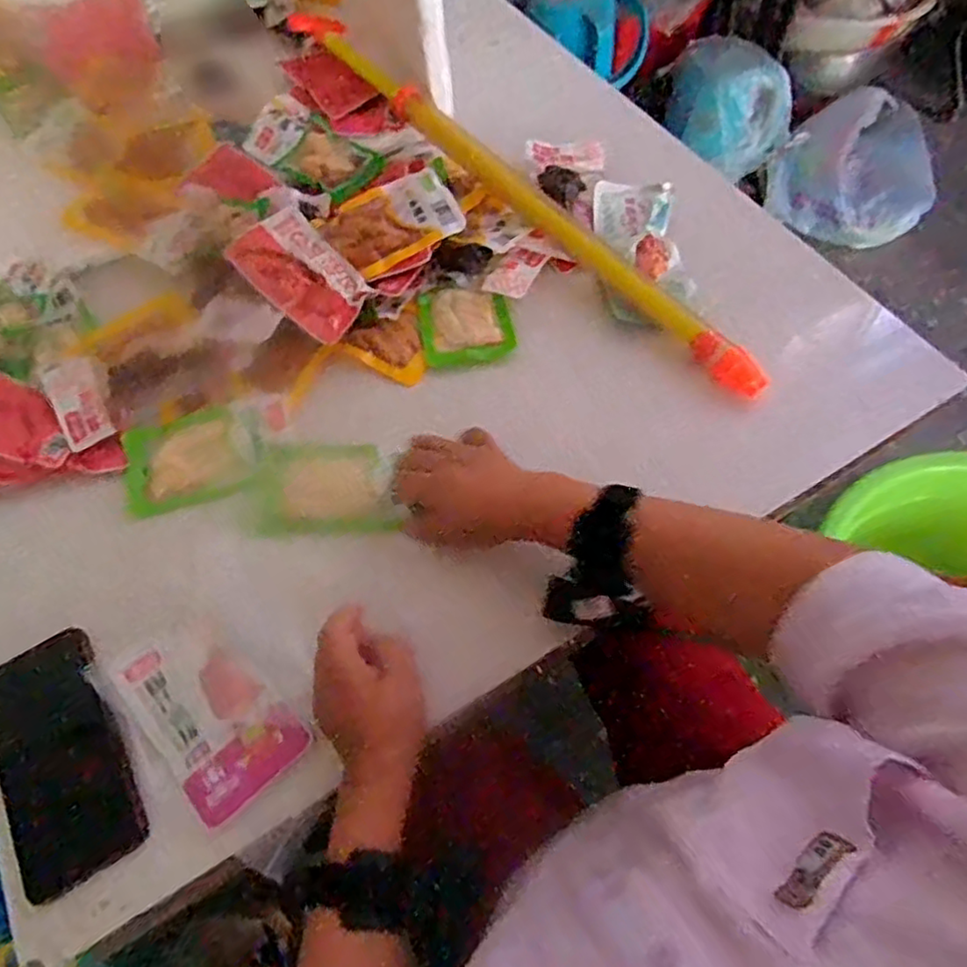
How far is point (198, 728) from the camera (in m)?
0.450
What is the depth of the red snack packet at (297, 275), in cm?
57.5
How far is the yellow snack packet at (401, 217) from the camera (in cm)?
59.7
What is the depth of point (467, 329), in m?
0.586
